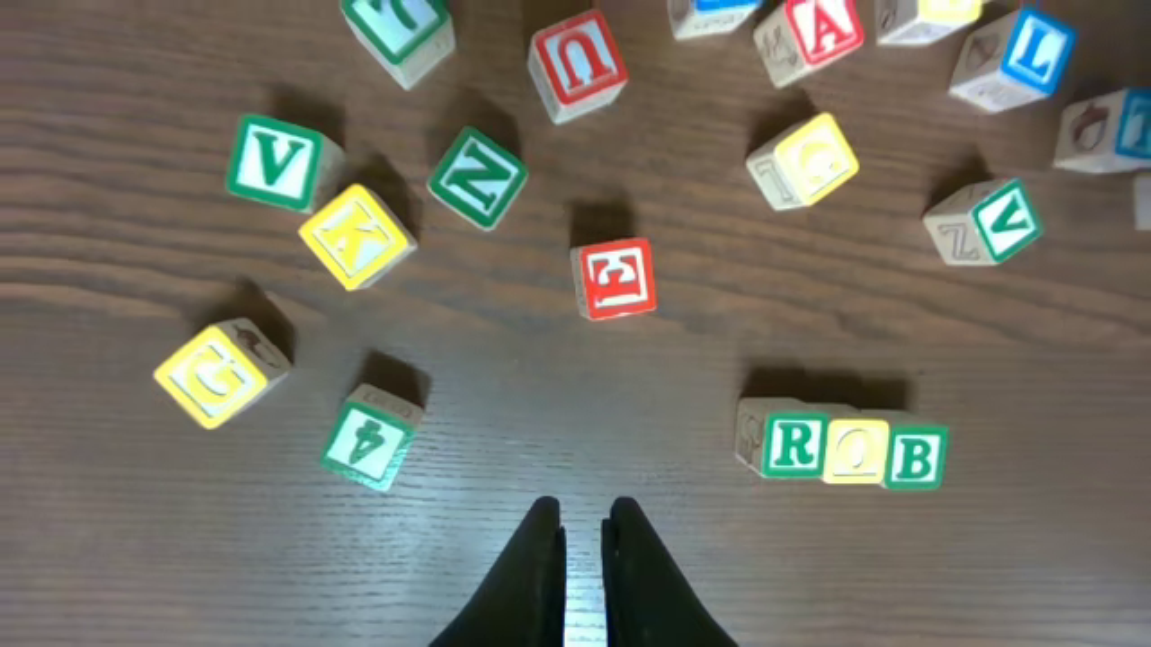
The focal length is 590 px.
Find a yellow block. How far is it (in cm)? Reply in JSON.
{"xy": [356, 239], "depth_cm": 22.4}
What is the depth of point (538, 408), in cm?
27.2
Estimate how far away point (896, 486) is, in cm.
27.0
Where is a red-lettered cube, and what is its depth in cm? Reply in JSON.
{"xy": [614, 270], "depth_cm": 24.0}
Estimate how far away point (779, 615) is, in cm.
30.2
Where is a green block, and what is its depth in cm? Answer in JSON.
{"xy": [477, 180], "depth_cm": 22.8}
